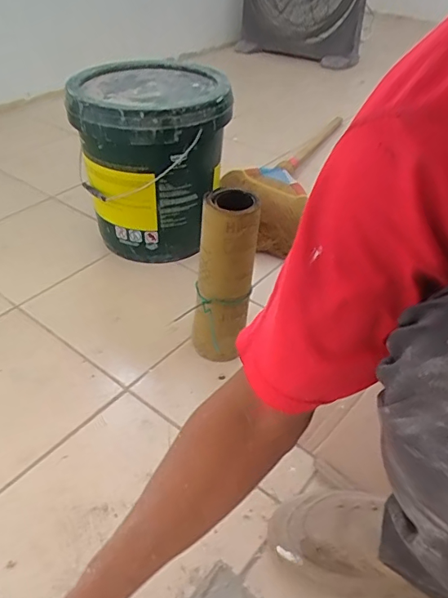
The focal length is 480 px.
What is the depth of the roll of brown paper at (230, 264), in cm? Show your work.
Endpoints: (233, 188), (217, 362)
True size ≈ 26.5 cm
Size in the image = √((233 - 217)² + (362 - 188)²) = 175 px
Depth = focal length · true size / size in the image = 480 · 26.5 / 175 = 72.7 cm
